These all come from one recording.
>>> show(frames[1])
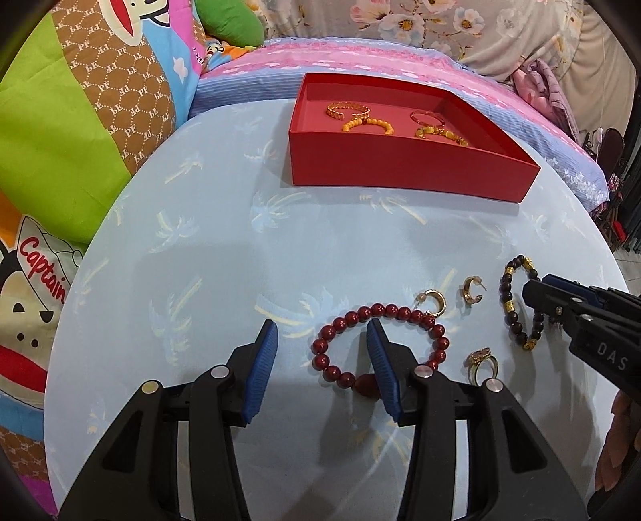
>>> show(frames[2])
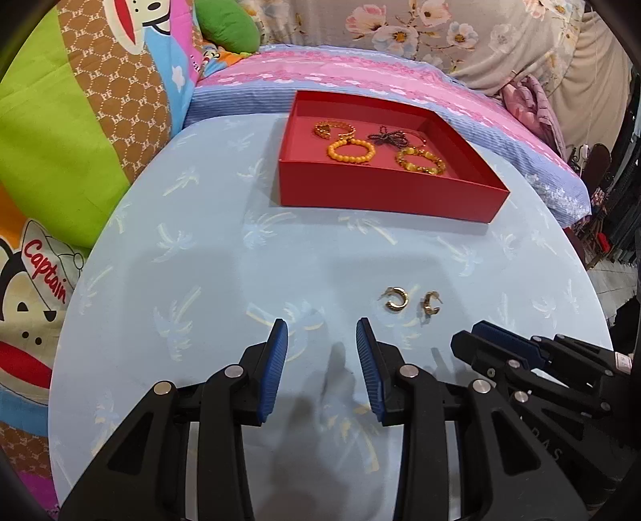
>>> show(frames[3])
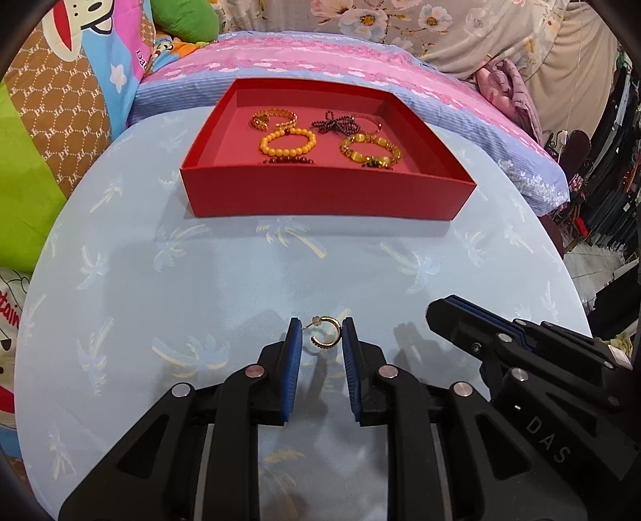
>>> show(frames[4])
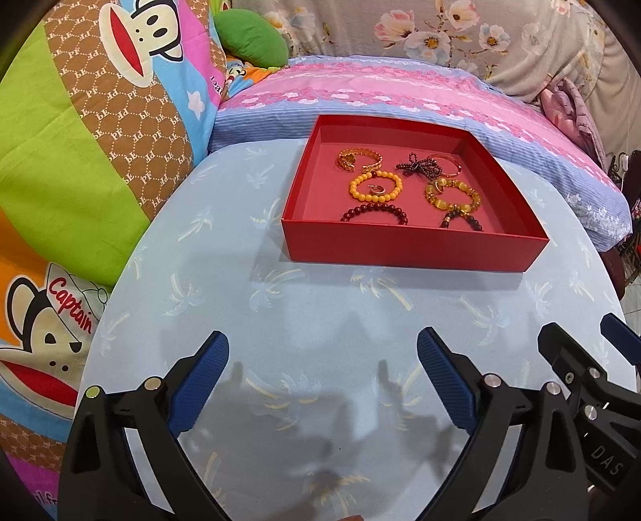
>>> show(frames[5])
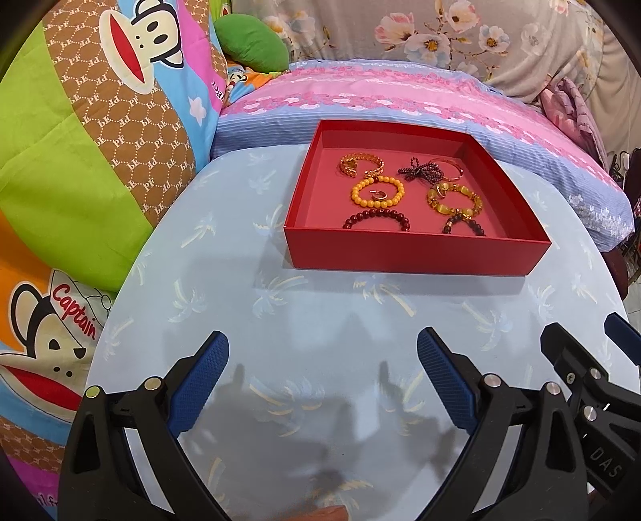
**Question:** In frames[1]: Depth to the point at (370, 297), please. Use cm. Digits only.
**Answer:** 13.9

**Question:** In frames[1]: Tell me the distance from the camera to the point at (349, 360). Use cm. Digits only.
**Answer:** 11.8

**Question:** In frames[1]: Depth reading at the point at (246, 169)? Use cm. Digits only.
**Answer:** 21.2

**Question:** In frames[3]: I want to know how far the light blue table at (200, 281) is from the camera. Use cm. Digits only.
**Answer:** 15.2

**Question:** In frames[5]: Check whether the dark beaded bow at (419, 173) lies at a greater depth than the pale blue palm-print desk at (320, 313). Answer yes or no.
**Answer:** Yes

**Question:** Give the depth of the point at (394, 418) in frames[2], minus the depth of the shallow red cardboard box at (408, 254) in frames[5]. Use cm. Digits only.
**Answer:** -12.0

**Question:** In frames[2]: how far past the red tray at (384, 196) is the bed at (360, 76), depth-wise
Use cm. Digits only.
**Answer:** 29.4

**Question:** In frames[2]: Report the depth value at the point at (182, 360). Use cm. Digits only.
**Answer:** 13.3

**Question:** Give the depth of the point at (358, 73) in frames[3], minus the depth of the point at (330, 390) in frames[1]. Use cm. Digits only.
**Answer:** 30.2

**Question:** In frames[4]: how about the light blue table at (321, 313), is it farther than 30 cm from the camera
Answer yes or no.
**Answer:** No

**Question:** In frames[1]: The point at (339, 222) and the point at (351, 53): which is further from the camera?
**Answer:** point at (351, 53)

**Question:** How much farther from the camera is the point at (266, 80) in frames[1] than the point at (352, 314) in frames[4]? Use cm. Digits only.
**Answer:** 17.2

